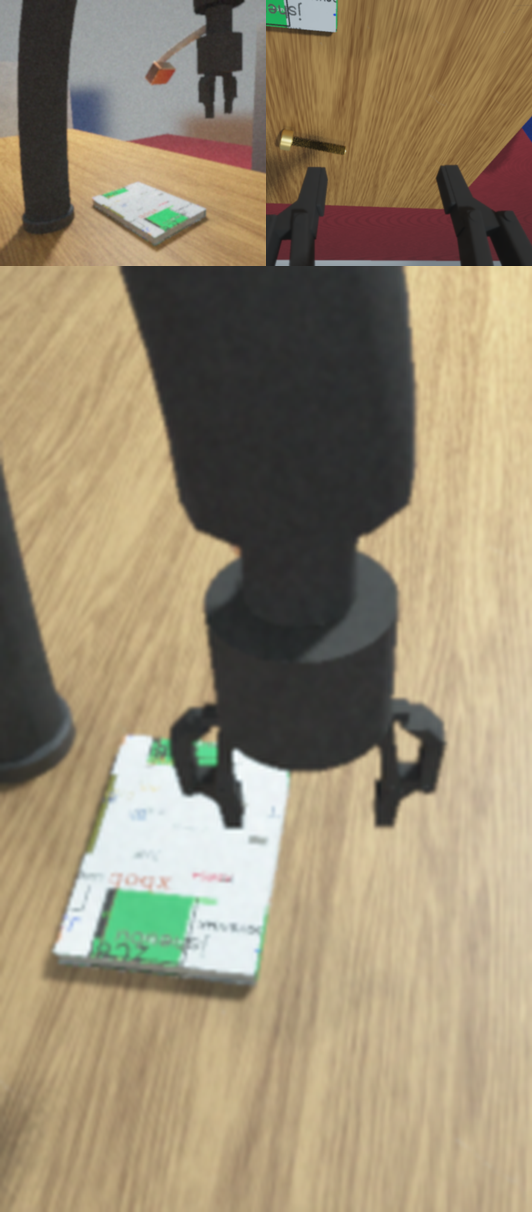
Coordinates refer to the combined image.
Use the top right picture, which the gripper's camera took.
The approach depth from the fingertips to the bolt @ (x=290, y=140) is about 15.1 cm.
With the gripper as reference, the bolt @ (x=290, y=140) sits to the left.
